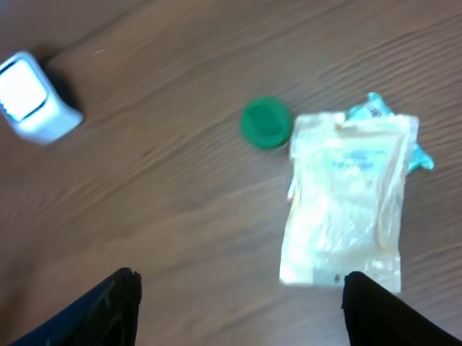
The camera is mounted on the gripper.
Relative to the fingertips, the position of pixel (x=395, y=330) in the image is lower.
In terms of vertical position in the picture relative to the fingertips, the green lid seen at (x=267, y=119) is further up.
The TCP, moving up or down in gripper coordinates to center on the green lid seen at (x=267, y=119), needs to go 3.2 cm down.
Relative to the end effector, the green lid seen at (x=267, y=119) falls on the right.
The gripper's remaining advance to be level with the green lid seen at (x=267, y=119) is 31.1 cm.
